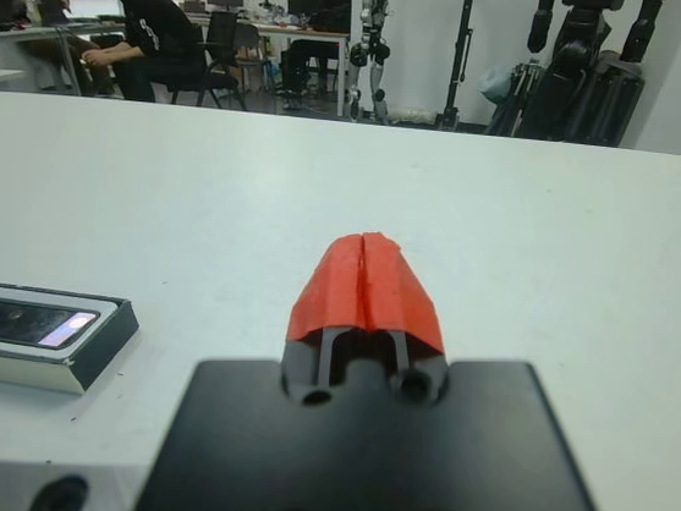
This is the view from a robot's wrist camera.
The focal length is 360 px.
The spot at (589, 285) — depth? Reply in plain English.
Seen from the camera, the spot at (589, 285) lies at a depth of 26.2 cm.
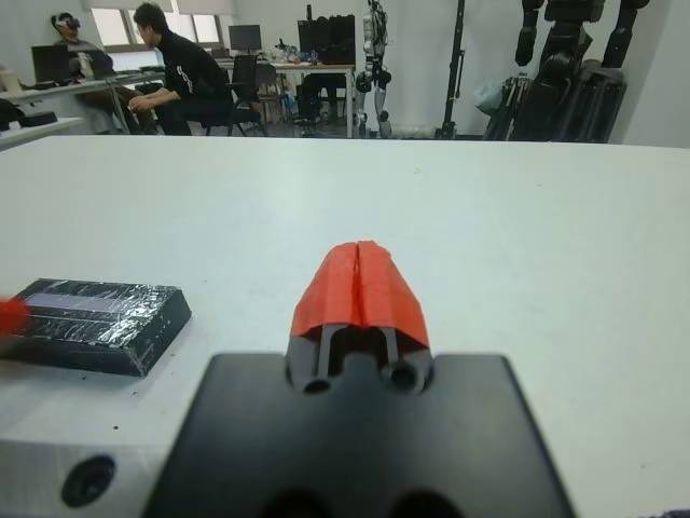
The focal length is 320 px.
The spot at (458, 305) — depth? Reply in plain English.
Seen from the camera, the spot at (458, 305) lies at a depth of 22.8 cm.
